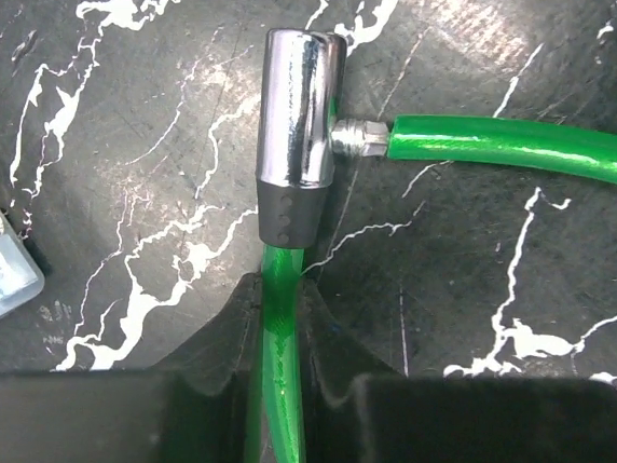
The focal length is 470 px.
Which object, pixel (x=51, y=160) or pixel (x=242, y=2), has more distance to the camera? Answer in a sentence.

From the camera's viewpoint, the farther of pixel (x=51, y=160) and pixel (x=242, y=2) is pixel (x=51, y=160).

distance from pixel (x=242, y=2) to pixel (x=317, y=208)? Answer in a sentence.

The vector from pixel (x=242, y=2) to pixel (x=317, y=208) has a length of 7 cm.

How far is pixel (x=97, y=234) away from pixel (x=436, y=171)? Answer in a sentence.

The actual distance between pixel (x=97, y=234) and pixel (x=436, y=171) is close to 11 cm.

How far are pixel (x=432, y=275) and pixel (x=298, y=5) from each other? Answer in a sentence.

The direct distance between pixel (x=432, y=275) and pixel (x=298, y=5) works out to 9 cm.

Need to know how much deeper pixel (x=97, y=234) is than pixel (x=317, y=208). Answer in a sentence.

The distance from the camera to pixel (x=97, y=234) exceeds that to pixel (x=317, y=208) by 3 cm.

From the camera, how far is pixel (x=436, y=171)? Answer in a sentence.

In camera coordinates, pixel (x=436, y=171) has a depth of 14 cm.

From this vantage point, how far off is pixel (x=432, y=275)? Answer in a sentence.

From where the picture was taken, pixel (x=432, y=275) is about 15 cm away.

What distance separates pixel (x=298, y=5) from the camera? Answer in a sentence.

Pixel (x=298, y=5) has a depth from the camera of 13 cm.

